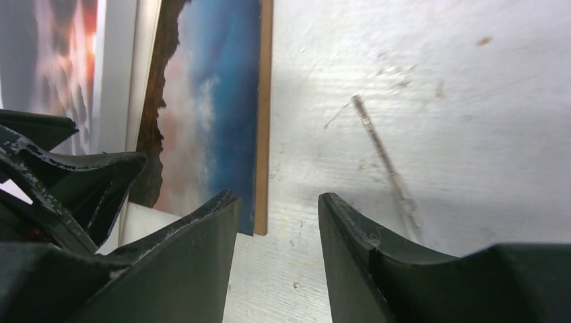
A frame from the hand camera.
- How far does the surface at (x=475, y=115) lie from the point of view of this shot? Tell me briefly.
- 14.7cm.
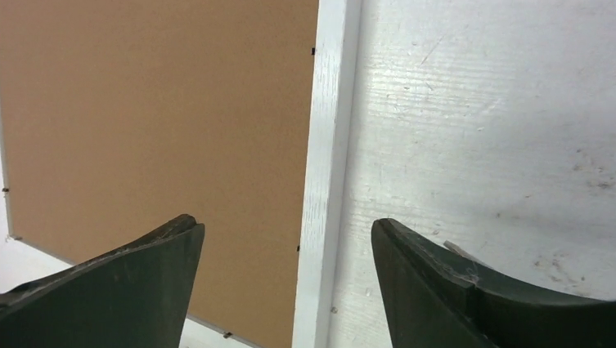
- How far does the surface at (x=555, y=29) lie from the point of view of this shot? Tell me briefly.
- 18.5cm.
